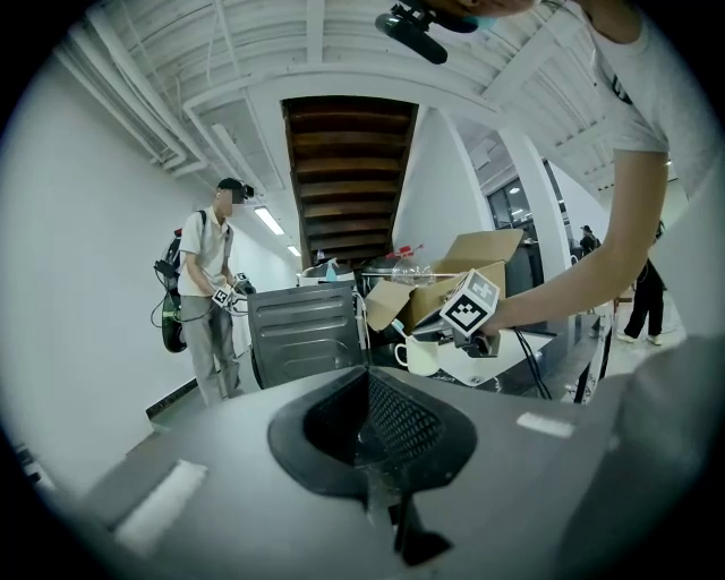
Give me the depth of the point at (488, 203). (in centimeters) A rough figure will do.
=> 518 cm
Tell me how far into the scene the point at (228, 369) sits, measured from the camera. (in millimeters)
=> 890 mm
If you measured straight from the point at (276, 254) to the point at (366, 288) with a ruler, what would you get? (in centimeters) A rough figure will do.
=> 301 cm
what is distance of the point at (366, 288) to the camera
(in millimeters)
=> 1927 mm
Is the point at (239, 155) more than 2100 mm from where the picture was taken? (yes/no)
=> no
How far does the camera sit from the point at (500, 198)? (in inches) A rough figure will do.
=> 177 in
